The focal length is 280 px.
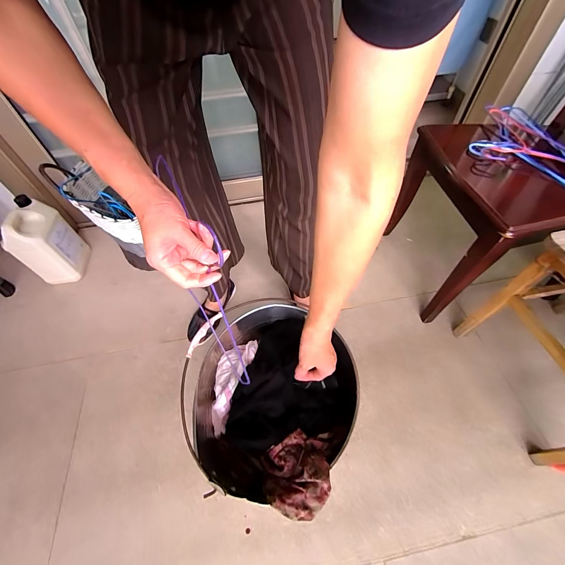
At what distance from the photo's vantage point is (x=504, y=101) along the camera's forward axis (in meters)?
1.029

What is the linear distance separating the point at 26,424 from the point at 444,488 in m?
1.076

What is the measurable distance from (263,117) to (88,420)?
86.9 centimetres

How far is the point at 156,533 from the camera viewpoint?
610mm

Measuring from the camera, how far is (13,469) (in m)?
0.675

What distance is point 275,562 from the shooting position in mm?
582

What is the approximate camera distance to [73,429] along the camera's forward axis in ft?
2.430

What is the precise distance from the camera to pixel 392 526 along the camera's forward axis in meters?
0.607

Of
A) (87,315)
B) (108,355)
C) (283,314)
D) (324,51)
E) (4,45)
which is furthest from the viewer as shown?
(87,315)

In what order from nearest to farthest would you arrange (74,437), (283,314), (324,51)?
(324,51)
(283,314)
(74,437)

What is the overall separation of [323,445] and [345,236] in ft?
1.200

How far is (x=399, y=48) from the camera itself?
0.169 meters

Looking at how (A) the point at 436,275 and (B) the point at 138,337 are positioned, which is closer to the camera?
(B) the point at 138,337

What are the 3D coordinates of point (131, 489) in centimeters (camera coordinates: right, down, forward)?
(-35.9, 49.4, 66.1)

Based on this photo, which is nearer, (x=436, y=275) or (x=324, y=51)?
(x=324, y=51)

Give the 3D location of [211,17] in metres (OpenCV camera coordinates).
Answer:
(-0.110, -0.407, 0.426)

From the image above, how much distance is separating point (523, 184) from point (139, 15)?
3.844 ft

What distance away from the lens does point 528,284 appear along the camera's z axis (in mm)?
625

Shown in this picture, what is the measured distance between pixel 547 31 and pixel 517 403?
1.162m

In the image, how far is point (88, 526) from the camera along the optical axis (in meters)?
0.627

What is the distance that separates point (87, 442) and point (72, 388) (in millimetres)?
173

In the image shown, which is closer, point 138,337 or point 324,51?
point 324,51

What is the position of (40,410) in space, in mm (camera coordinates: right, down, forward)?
(-670, 355, 770)
